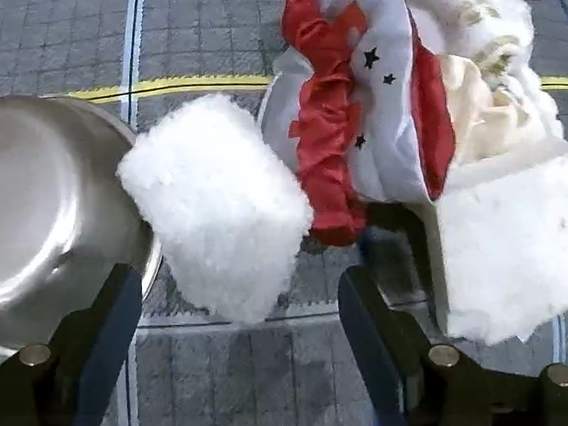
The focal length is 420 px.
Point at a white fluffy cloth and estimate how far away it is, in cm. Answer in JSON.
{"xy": [219, 214], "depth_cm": 13.1}
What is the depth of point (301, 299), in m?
0.166
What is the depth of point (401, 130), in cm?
12.5
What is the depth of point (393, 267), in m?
0.170
